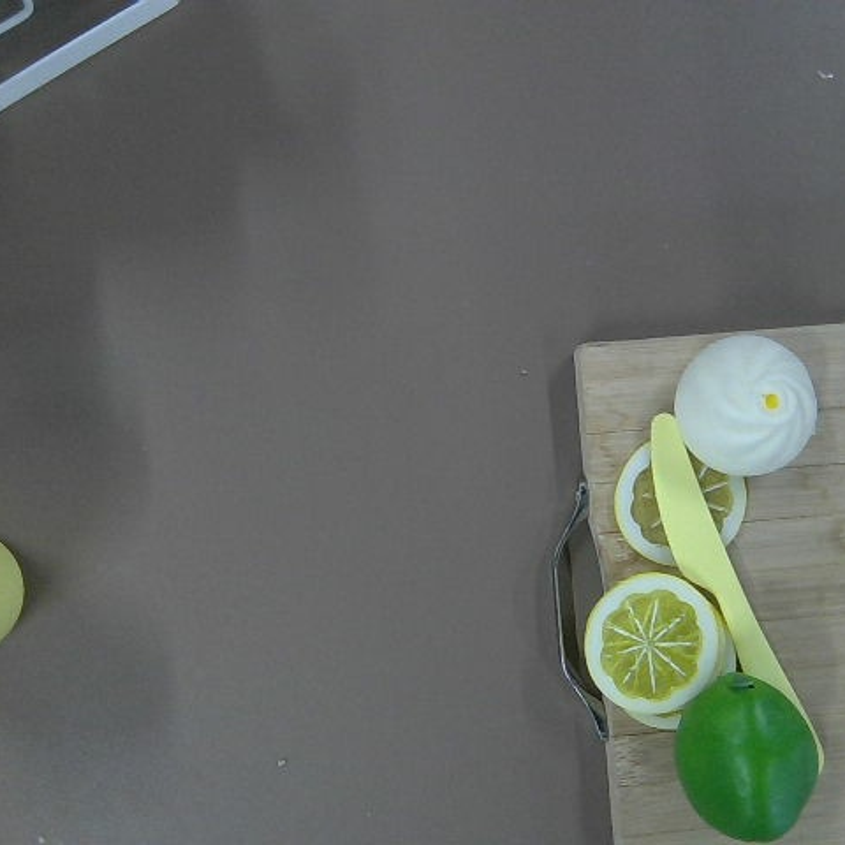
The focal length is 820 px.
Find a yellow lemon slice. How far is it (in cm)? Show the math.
Pixel: (650, 638)
Edge pixels: (603, 697), (705, 595)
Size in pixels = √((705 - 603)² + (697 - 595)²) = 144 px
Real size ≈ 6.0 cm
Depth = focal length × real size / size in pixels = 820 × 6.0 / 144 = 34.2 cm
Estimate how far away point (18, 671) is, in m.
0.357
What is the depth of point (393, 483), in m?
0.369
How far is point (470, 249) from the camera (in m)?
0.374
